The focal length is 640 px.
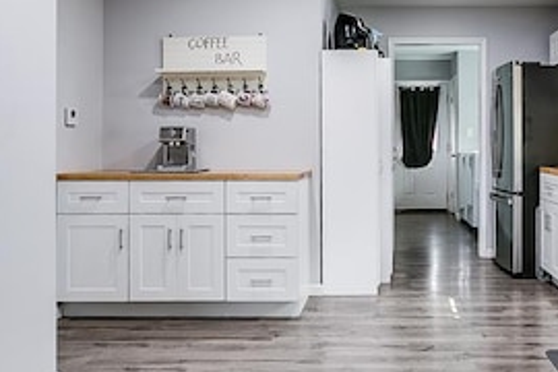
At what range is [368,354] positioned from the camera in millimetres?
3349

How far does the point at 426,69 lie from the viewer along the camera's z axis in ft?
31.6

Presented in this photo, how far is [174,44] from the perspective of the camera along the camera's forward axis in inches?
184

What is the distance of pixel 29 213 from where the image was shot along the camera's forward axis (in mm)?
2757

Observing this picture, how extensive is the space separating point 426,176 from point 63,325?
22.2ft

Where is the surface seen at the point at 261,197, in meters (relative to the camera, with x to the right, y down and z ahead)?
(-0.09, 0.06, 4.02)

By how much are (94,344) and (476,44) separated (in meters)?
4.12

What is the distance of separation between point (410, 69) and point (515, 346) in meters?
6.94

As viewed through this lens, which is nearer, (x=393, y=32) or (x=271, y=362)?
(x=271, y=362)

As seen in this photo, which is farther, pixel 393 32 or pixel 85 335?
pixel 393 32

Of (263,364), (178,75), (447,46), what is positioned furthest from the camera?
(447,46)

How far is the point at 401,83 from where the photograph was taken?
9.76m

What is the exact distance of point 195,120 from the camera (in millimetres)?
4713

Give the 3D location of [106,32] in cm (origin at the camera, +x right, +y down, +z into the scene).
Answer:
(-121, -112, 479)

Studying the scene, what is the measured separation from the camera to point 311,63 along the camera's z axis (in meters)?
4.54

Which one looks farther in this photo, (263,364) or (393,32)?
(393,32)

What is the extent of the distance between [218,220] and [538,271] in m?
2.61

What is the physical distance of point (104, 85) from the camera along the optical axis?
482 centimetres

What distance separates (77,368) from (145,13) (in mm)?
2500

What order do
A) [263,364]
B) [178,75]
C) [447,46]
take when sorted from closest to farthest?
1. [263,364]
2. [178,75]
3. [447,46]

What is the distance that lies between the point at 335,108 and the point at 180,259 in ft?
4.77

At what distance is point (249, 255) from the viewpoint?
4061 millimetres

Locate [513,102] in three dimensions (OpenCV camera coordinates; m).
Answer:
(1.87, -0.67, 4.88)
